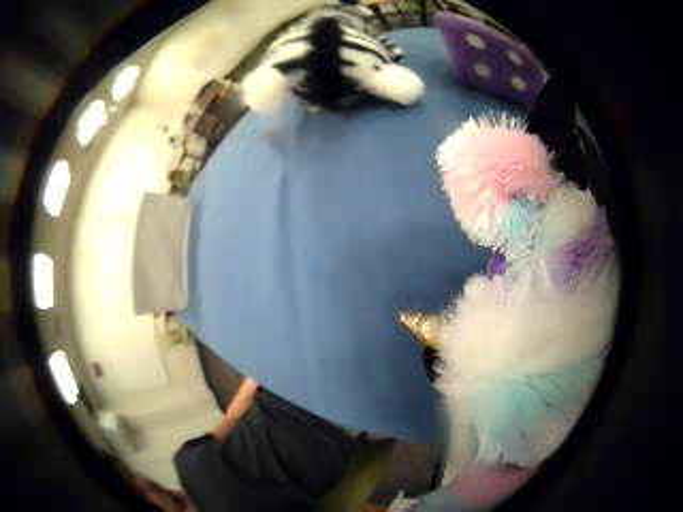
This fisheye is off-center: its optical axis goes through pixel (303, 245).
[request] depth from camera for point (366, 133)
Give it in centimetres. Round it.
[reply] Its depth is about 10 centimetres.
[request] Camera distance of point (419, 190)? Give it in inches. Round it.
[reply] 3 inches.
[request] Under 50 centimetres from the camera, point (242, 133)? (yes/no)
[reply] Yes
